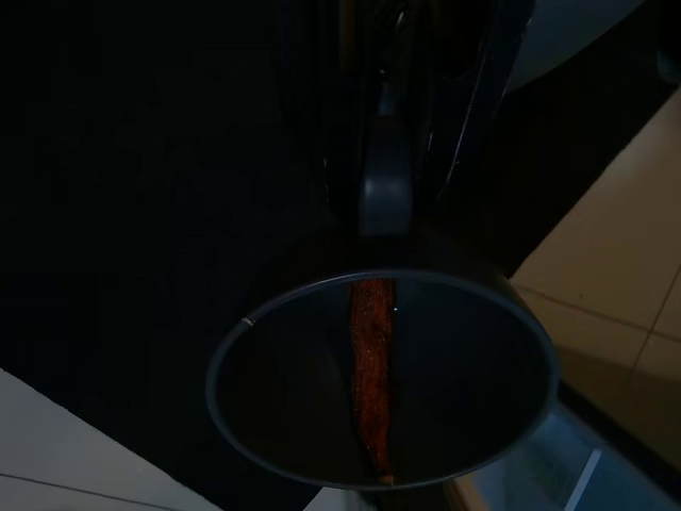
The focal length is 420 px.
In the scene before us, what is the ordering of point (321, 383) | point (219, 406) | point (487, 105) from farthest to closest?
1. point (321, 383)
2. point (219, 406)
3. point (487, 105)

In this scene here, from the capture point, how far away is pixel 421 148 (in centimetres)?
7.6

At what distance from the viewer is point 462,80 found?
2.55 inches

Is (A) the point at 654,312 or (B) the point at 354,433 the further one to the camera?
(A) the point at 654,312

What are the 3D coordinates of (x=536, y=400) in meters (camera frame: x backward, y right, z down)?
(-0.106, 0.049, 0.034)

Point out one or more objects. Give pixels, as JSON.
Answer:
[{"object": "small dark bowl", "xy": [383, 377]}]

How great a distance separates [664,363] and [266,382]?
1.03 metres

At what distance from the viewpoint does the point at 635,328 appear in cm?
85.7

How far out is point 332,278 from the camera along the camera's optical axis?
0.251 ft

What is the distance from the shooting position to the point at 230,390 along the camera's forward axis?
0.379 feet

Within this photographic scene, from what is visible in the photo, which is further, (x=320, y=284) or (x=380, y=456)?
(x=380, y=456)

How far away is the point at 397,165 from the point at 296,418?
0.310 ft

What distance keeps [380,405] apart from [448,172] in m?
0.08

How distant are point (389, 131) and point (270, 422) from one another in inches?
3.72

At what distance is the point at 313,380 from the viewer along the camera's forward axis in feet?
0.48

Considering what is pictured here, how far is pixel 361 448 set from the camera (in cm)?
13.9

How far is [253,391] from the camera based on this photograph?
128 millimetres

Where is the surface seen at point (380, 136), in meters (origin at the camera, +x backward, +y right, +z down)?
(-0.077, 0.007, -0.024)
